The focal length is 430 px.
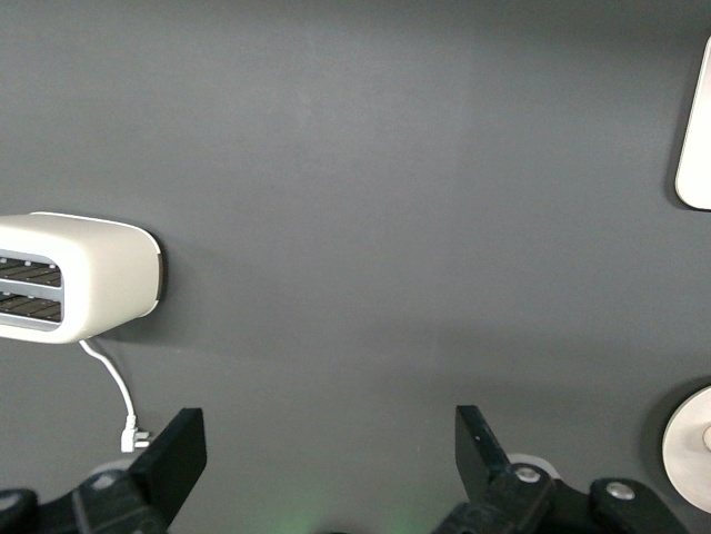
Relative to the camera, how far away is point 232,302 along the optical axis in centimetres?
62.7

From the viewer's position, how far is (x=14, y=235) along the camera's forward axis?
0.486 meters

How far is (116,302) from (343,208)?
12.24 inches

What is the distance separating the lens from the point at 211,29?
566mm

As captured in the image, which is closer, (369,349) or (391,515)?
(369,349)

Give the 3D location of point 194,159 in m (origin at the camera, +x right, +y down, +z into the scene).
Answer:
(-0.228, -0.156, 0.597)

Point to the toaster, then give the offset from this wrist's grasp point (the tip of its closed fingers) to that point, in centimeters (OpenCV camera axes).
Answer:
(78, 278), offset (-30.2, -5.5, 31.1)

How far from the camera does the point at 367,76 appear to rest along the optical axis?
0.555 m

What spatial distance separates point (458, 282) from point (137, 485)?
0.514m

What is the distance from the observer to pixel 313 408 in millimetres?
641

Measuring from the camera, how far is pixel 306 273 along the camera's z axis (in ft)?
1.993

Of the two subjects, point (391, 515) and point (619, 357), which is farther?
point (391, 515)

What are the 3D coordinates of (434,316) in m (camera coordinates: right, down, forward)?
(0.105, 0.062, 0.598)

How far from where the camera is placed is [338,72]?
558 mm

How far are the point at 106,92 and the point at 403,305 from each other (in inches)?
20.07

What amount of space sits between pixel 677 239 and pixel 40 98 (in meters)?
0.886

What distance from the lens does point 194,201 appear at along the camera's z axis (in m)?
0.608

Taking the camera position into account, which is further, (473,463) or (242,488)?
(242,488)
